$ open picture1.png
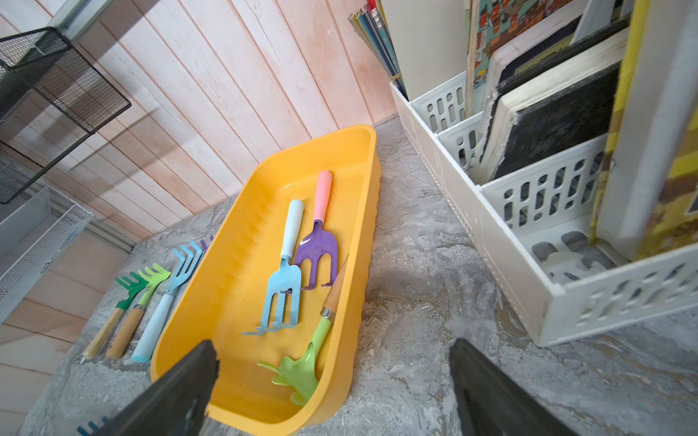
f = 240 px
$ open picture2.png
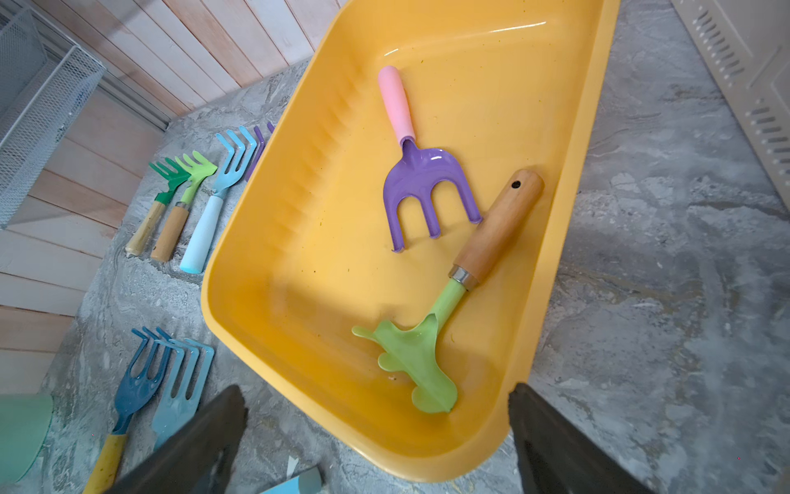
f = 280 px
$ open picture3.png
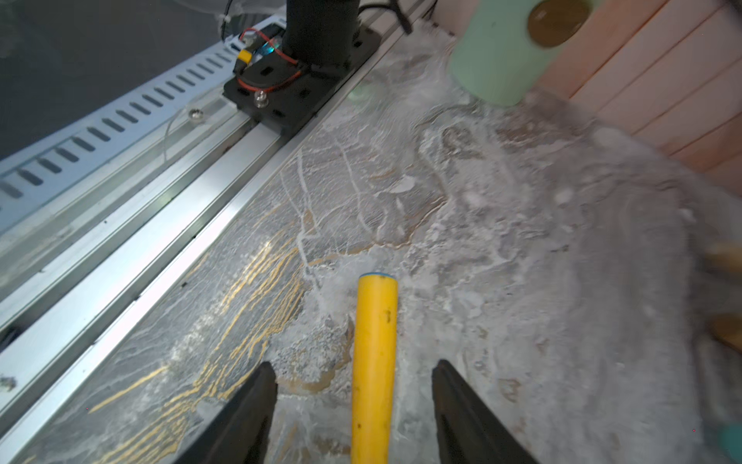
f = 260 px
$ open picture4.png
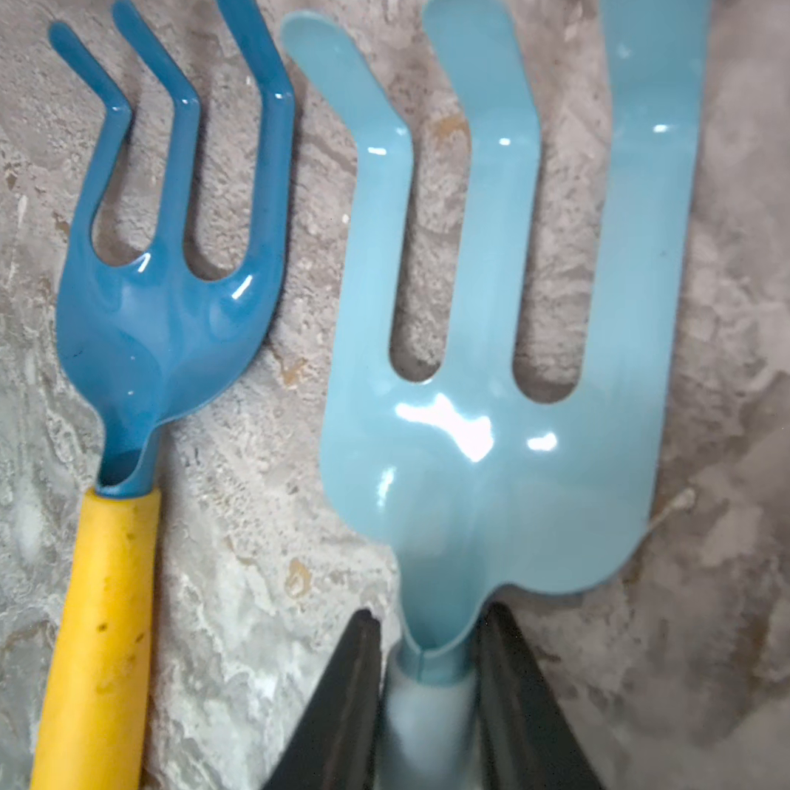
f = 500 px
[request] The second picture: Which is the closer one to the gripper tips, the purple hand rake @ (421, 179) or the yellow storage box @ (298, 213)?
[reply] The purple hand rake
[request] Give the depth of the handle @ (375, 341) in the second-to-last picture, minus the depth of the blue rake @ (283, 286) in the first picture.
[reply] -7.6 in
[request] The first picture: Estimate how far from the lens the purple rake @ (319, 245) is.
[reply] 13.5 in
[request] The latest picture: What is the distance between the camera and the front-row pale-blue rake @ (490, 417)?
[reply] 3.7 in
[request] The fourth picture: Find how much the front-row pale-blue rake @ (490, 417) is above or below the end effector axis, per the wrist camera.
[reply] Up: 1.4 in
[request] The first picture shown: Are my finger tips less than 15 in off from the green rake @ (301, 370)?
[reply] Yes
